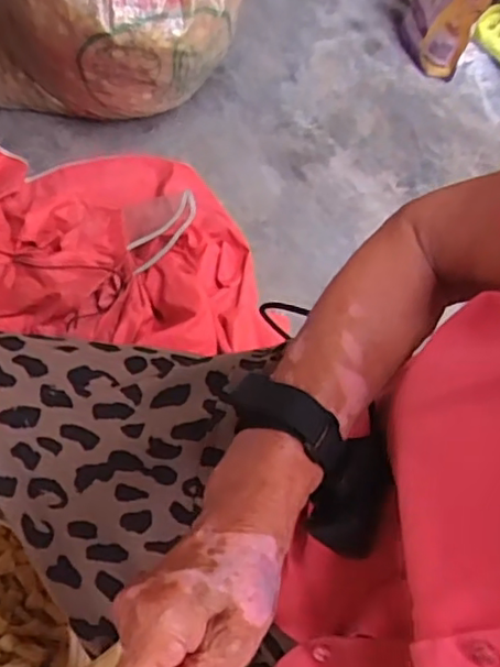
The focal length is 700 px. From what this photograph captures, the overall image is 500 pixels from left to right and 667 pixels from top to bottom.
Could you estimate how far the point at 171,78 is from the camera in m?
0.99

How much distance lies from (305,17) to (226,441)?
105.9 cm

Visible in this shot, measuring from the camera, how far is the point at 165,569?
313mm

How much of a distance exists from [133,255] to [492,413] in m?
0.78

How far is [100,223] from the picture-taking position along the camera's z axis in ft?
3.41

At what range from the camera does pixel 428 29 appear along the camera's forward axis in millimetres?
1181

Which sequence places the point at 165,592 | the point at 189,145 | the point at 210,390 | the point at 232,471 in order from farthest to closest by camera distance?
the point at 189,145, the point at 210,390, the point at 232,471, the point at 165,592

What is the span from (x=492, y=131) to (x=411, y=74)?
18.5cm

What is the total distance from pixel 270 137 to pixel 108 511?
0.85 meters

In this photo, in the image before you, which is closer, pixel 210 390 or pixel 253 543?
pixel 253 543

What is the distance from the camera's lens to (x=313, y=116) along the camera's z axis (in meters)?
1.20

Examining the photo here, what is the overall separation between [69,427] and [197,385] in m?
0.09

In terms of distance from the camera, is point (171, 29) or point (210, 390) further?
point (171, 29)

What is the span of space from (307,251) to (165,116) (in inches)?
13.19

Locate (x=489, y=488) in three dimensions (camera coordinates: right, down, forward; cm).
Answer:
(11.0, 7.1, 32.4)

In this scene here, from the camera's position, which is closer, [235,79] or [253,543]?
[253,543]

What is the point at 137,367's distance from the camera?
0.49 metres

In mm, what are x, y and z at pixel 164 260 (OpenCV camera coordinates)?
(-127, -109, 1034)

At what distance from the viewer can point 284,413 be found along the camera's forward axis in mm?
368

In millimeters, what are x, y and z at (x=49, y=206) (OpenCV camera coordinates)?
(-304, -192, 1047)

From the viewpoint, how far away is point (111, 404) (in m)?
0.47

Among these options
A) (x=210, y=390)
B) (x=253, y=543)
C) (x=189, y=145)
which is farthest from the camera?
(x=189, y=145)

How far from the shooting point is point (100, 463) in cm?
47.5
